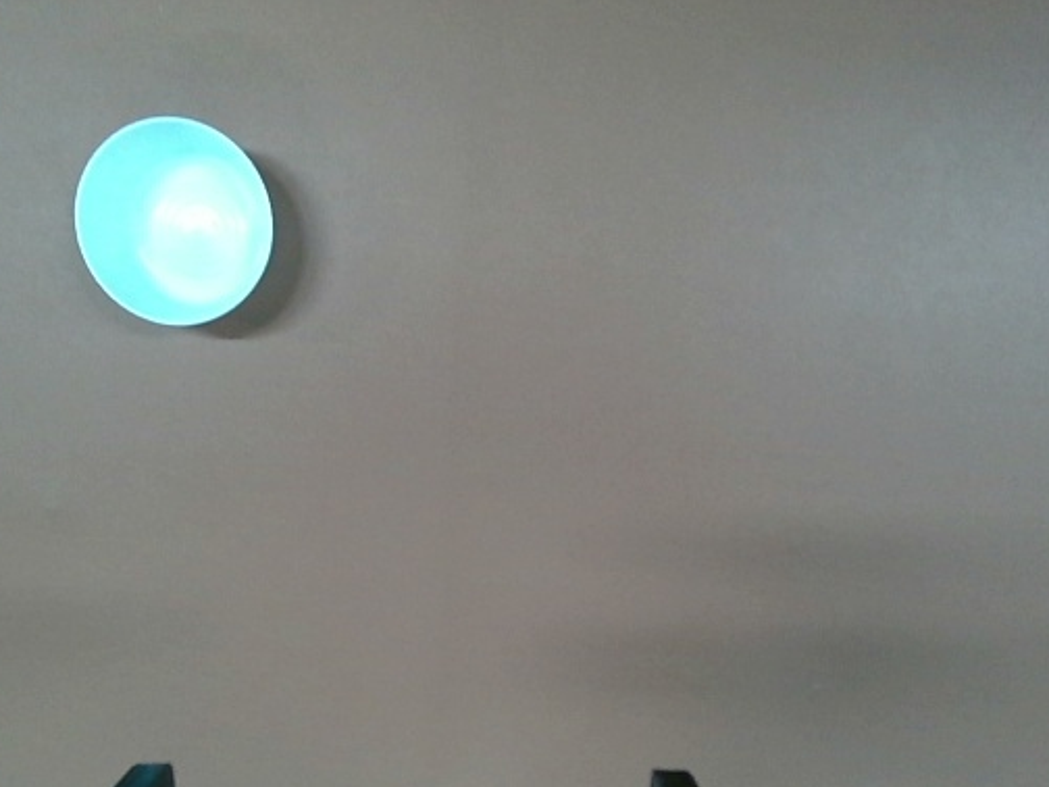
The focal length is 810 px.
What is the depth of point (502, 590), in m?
0.57
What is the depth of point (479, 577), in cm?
56.6
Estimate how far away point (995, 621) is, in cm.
56.3
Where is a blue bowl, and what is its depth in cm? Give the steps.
Position in the image: (173, 219)
Endpoints: (173, 117), (173, 325)
Size in pixels = 325 - 117 = 208 px
Actual size ≈ 12.2 cm
Distance from the camera = focal length · actual size / size in pixels = 810 · 12.2 / 208 = 47.5 cm
